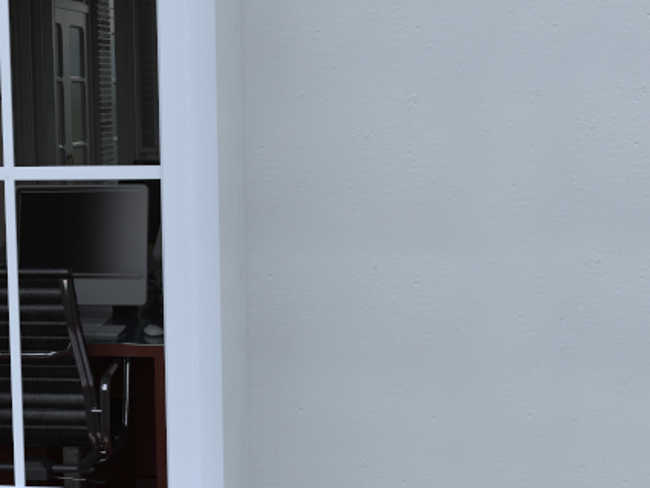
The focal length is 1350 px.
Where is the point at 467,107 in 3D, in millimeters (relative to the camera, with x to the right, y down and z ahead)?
(238, -229, 2304)

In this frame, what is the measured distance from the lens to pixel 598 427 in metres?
2.34

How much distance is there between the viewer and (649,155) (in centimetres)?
229

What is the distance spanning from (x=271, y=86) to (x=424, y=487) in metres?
0.75

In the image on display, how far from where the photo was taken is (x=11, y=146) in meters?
2.29

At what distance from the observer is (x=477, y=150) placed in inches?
91.0

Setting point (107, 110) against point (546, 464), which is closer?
point (546, 464)

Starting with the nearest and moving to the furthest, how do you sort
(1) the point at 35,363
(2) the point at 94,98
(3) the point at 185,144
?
(3) the point at 185,144
(1) the point at 35,363
(2) the point at 94,98

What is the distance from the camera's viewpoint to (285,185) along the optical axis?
7.71 ft

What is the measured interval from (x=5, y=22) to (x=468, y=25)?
0.78 meters

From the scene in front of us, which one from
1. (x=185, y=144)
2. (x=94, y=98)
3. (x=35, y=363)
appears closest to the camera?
(x=185, y=144)

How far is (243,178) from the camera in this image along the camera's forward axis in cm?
235

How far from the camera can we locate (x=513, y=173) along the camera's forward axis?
7.58 feet

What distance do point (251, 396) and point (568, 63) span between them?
0.79 meters

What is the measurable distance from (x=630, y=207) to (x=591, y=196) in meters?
0.07

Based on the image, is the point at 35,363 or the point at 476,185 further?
the point at 35,363

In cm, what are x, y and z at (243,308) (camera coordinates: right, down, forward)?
(-14, 11, 235)

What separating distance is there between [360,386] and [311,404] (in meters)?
0.09

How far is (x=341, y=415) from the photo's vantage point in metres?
2.39

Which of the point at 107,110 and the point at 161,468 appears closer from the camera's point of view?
the point at 161,468

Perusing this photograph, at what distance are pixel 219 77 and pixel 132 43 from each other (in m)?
5.92

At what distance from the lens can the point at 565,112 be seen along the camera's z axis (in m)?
2.29

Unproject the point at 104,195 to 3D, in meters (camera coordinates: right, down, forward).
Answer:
(-0.77, -0.17, 4.68)
